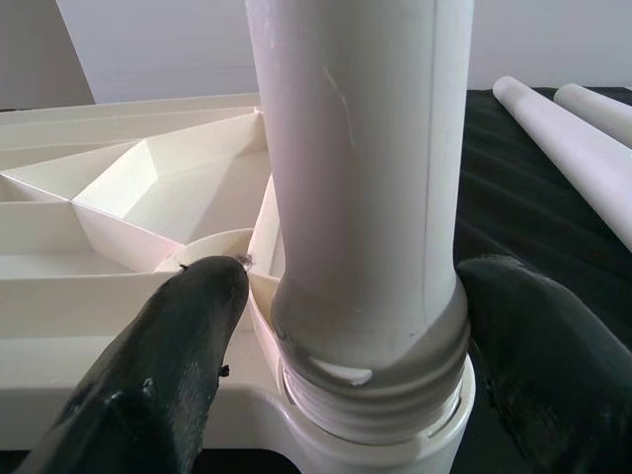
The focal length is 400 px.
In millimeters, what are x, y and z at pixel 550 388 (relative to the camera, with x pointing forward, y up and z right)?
(62, -25, 37)

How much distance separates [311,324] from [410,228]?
0.095 ft

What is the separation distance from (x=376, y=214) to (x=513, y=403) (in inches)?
1.64

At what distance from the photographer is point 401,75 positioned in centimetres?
5.6

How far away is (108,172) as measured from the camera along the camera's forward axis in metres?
0.263

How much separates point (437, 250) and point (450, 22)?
0.118ft

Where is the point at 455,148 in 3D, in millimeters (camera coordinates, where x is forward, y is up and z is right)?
(65, 13, 23)

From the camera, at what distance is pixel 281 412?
0.094m

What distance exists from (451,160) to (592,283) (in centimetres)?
18.6

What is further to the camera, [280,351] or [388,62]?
[280,351]

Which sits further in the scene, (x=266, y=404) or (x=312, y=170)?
(x=266, y=404)

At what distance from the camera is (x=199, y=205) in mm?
268

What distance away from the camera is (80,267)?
23.3cm

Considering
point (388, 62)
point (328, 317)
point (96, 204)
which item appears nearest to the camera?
point (388, 62)

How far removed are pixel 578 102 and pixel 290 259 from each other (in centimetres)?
44.1

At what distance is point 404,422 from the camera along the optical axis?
8.0 centimetres

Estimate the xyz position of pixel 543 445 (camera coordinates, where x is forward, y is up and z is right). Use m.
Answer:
(0.064, -0.035, 0.037)

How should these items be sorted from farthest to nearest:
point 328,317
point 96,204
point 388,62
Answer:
point 96,204 > point 328,317 > point 388,62

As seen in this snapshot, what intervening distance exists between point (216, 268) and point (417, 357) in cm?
4.5

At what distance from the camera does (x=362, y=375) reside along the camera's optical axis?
0.076 meters

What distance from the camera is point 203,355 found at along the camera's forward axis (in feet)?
0.231

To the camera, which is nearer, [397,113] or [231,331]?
[397,113]

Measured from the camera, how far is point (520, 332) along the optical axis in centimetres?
6.9
